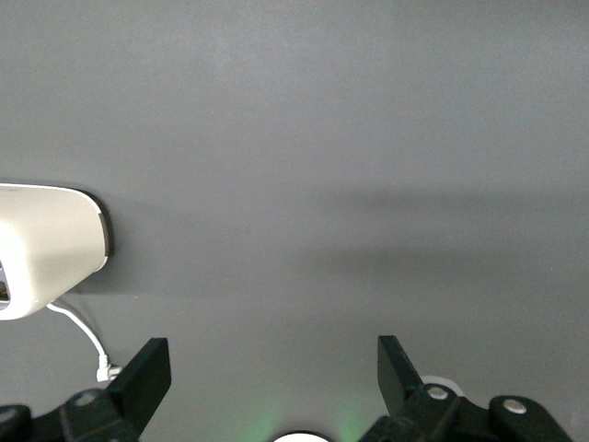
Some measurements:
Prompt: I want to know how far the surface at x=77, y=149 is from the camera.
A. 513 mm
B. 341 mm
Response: A. 513 mm

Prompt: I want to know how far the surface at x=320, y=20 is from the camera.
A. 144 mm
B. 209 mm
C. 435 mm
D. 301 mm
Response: C. 435 mm

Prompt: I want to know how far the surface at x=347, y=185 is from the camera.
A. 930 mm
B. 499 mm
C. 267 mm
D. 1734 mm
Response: B. 499 mm

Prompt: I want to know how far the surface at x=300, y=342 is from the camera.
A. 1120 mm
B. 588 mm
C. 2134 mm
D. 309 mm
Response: B. 588 mm

